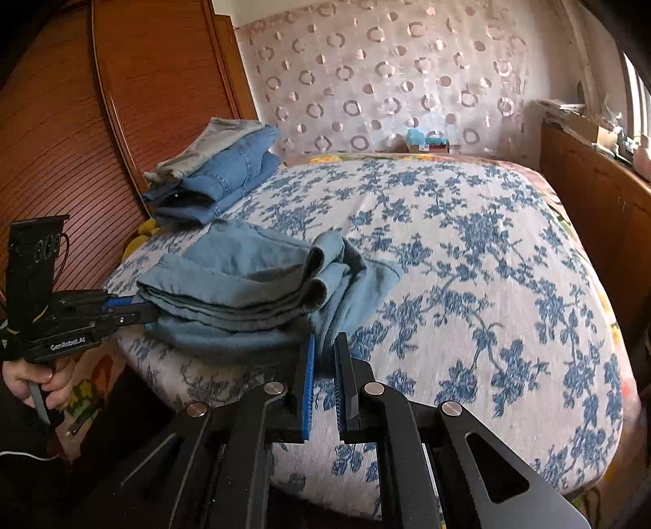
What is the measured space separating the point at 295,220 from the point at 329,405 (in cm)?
23.9

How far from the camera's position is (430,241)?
23.4 cm

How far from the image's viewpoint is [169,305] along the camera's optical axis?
182mm

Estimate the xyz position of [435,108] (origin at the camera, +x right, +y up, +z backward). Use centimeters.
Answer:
(87.0, 132.2, -148.6)

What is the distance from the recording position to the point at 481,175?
0.329 m

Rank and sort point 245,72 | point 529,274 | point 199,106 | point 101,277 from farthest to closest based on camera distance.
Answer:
point 245,72, point 199,106, point 101,277, point 529,274

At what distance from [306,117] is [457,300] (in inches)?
88.73

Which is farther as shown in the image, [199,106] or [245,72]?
[245,72]

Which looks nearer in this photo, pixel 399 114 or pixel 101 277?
pixel 101 277

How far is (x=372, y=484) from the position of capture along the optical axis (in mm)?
104

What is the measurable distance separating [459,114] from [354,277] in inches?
80.96

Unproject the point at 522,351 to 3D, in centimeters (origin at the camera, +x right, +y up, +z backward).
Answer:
(13.6, -4.5, -13.1)

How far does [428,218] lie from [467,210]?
0.182 ft

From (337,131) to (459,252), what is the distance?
6.911 ft

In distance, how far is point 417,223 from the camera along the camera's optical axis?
26.0cm

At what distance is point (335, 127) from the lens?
1.889 meters

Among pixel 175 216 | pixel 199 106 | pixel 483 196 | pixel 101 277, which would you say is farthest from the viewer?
pixel 199 106

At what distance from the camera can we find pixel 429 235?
0.239 meters

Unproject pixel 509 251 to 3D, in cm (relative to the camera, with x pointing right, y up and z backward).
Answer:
(18.1, 3.1, -19.9)

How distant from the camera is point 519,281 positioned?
17.1 centimetres

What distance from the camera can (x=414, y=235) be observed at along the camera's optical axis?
24.4 cm

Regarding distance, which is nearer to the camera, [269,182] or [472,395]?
[472,395]

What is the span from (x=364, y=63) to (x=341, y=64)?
0.184 metres
